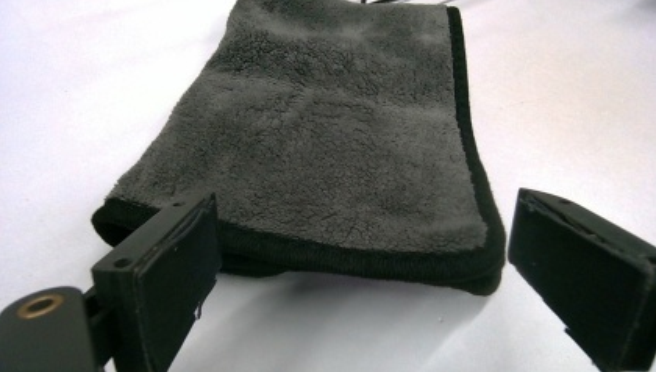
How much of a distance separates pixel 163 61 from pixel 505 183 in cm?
22.9

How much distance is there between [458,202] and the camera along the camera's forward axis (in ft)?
0.464

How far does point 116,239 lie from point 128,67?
0.467 ft

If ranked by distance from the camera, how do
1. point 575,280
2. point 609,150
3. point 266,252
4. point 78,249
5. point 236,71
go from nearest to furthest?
point 575,280
point 266,252
point 78,249
point 236,71
point 609,150

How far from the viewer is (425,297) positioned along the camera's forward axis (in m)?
0.148

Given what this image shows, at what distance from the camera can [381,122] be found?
173 mm

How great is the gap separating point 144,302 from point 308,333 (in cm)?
8.8

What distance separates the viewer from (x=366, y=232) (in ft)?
0.427

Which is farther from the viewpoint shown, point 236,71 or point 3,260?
point 236,71

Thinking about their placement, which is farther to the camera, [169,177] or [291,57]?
[291,57]

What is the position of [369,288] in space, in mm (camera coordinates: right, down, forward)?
(18, 45, 149)

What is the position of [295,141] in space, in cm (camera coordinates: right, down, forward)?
(-1.5, -2.1, 16.1)

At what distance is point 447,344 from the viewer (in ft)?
0.452

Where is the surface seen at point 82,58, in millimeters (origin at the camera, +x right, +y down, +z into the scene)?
(-161, -83, 221)

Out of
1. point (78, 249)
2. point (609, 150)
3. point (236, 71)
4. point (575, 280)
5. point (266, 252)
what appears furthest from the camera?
point (609, 150)

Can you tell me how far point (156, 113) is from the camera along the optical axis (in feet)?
0.652

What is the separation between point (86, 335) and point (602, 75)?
1.143 ft

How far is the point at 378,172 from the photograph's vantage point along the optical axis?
15.2 centimetres

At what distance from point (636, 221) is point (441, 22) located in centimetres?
16.4

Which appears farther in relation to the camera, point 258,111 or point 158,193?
point 258,111

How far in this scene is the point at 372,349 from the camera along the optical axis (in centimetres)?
13.4

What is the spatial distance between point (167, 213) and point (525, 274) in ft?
0.308

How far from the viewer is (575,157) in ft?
0.684
